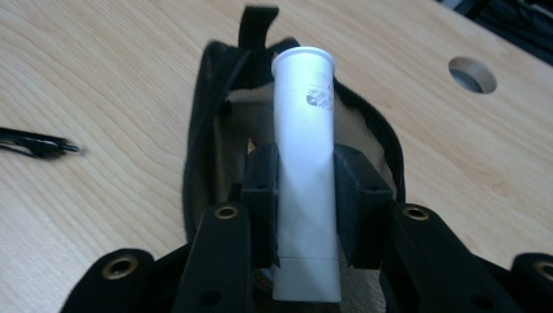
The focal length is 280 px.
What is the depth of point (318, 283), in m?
0.085
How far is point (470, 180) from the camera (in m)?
0.220
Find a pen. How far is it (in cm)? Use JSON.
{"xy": [39, 146], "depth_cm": 17.4}
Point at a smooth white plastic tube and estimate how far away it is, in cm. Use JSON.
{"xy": [308, 271], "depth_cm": 8.6}
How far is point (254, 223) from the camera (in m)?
0.076
